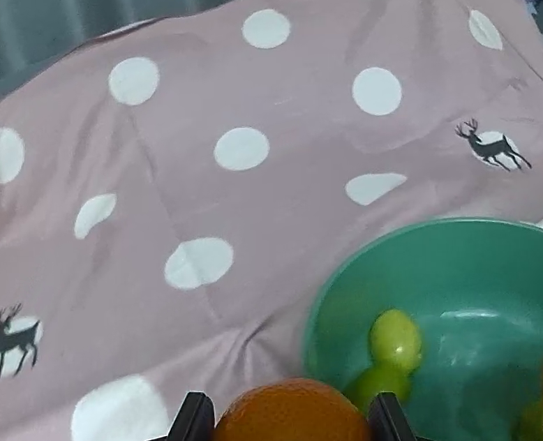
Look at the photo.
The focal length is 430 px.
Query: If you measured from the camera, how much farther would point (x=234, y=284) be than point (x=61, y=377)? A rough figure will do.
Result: 65 mm.
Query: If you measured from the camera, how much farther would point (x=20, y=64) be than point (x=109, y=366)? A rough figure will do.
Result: 489 mm.
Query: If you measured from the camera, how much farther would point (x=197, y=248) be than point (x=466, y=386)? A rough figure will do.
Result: 170 mm.
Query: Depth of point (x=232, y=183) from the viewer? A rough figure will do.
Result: 500 mm.
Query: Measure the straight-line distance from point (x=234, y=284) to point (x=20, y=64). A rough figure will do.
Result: 796 mm.
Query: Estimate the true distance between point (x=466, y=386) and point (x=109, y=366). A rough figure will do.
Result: 265 mm.
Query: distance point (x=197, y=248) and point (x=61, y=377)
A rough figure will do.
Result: 178 mm.
